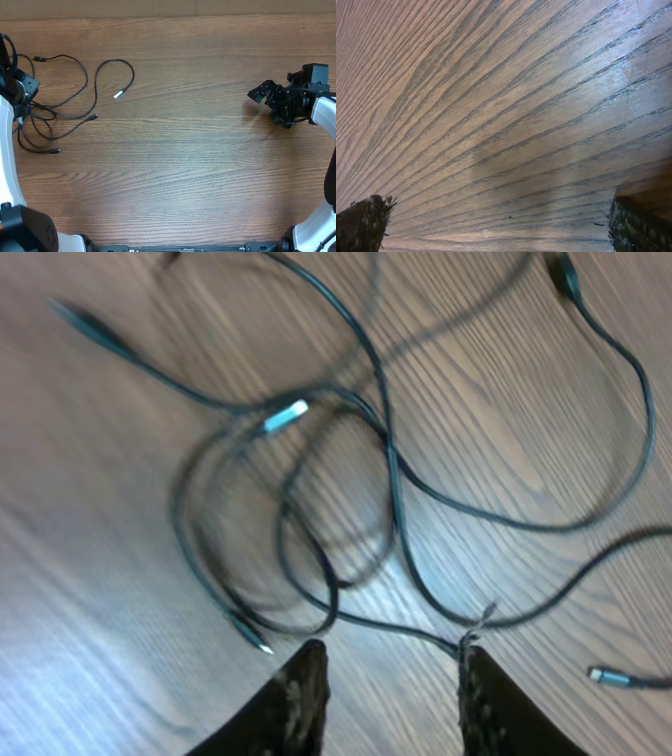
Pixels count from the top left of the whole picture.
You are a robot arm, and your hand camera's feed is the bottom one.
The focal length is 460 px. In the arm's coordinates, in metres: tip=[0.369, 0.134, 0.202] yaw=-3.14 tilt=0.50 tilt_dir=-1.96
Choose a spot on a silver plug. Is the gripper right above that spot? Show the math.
Silver plug: at (608, 674)
Where the gripper would land: (333, 557)
Gap right in the image ≈ 0.204 m
Gap up in the image ≈ -0.089 m
Image right, in the arm's axes = (cos(yaw), sin(yaw)) = (cos(-3.14), sin(-3.14)) = (-1.000, -0.002)
Image up, in the arm's axes = (-sin(yaw), cos(yaw)) = (0.002, -1.000)
Move = gap right × image right + gap up × image up = 0.204 × (-1.000, -0.002) + (-0.089) × (0.002, -1.000) = (-0.204, 0.089) m
Target = tip + move = (0.369, 0.134) + (-0.204, 0.089) = (0.165, 0.223) m
Distance to move = √((-0.204)² + 0.089²) = 0.223 m
Lined up (within 0.02 m)? 0.223 ≥ 0.02, so no
